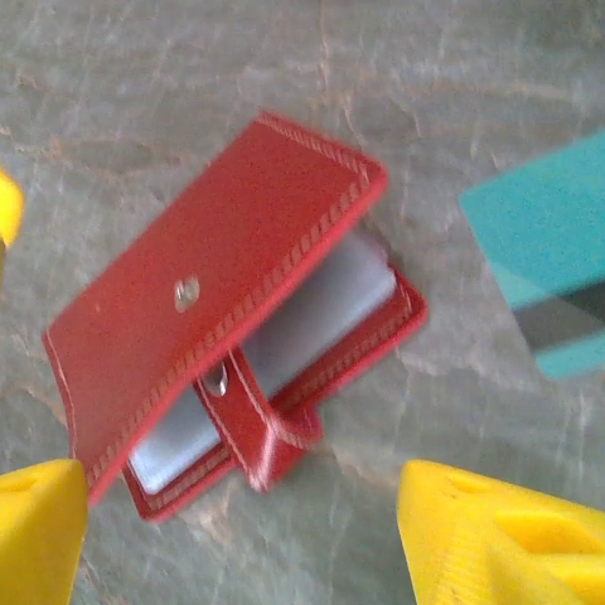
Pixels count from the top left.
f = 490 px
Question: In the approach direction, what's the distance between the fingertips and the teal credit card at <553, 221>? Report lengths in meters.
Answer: 0.051 meters

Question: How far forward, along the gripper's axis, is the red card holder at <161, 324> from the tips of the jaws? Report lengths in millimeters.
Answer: 41 millimeters

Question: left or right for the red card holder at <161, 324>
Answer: Left

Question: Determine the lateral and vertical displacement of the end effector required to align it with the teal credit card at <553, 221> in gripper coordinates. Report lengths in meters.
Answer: 0.079 meters right, 0.036 meters up

